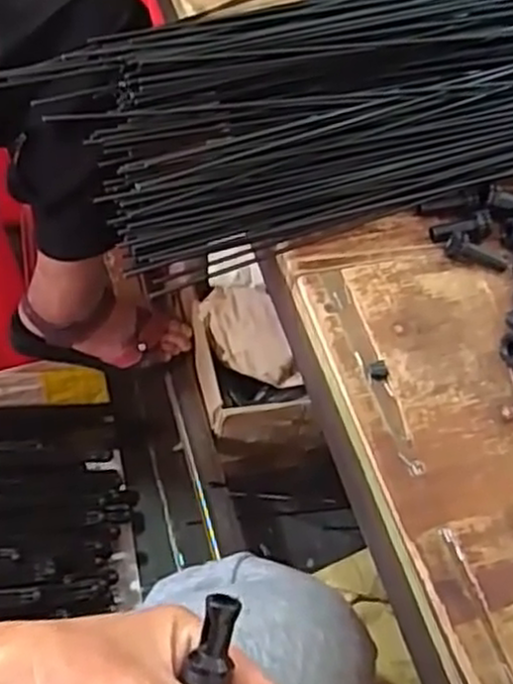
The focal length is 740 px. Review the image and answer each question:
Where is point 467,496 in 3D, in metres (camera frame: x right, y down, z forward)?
(0.106, 0.077, 0.379)

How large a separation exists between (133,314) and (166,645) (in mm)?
740

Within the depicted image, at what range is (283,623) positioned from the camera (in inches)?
16.04

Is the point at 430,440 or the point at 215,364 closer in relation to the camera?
the point at 430,440

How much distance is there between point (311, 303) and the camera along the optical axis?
43.3cm

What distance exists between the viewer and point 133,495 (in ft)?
3.510

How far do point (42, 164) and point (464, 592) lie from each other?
60.6cm

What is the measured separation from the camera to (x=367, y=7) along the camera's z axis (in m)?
0.527

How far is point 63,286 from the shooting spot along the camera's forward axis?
912mm

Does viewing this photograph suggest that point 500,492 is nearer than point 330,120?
Yes

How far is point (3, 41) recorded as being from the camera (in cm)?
67.6

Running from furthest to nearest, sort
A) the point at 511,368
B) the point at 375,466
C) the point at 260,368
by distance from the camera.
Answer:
the point at 260,368 → the point at 511,368 → the point at 375,466

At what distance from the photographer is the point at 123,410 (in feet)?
3.807

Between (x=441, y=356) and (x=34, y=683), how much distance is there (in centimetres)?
26.6

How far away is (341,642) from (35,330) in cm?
68.2

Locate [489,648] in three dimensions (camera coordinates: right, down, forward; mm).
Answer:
(104, 136, 340)

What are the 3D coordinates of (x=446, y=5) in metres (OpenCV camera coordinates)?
(0.142, -0.252, 0.542)

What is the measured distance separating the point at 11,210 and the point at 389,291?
3.461 ft

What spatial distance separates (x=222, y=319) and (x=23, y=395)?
351 millimetres

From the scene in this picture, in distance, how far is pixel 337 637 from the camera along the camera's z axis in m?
0.411

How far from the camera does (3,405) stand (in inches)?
44.53

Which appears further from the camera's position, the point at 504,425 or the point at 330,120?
the point at 330,120

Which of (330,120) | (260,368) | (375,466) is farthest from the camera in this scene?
(260,368)
